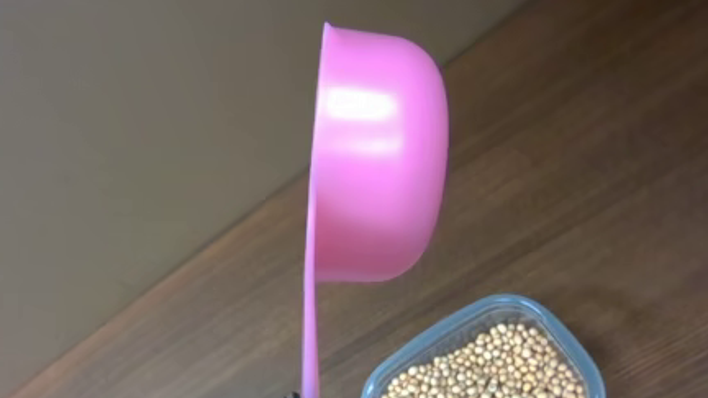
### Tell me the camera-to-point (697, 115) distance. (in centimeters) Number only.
47.9

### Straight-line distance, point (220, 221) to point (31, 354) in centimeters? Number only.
31.3

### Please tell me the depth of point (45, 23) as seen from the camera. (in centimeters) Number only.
41.7

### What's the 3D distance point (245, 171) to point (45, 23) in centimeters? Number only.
25.6

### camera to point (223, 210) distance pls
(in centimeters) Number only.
63.8

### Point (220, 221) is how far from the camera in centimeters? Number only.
64.8

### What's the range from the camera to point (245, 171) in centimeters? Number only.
61.4

